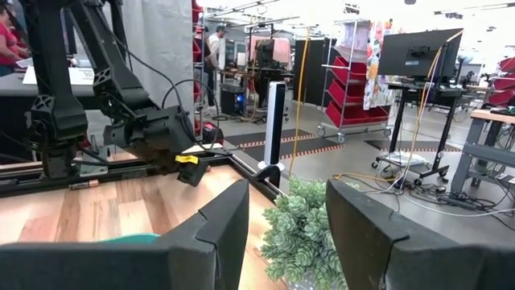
[INFO] fingertip offset to the plant: right by 0.027 metres, then down by 0.132 metres, then forward by 0.112 metres
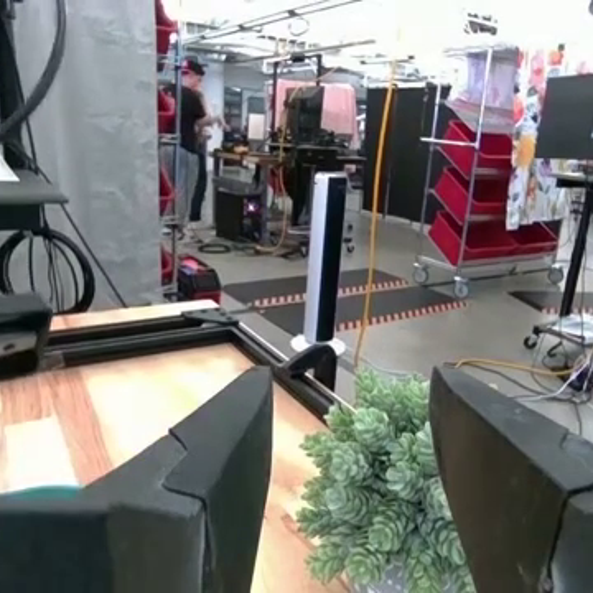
[INFO] fingertip offset to the plant: right by 0.027 metres, then down by 0.135 metres, then forward by 0.110 metres
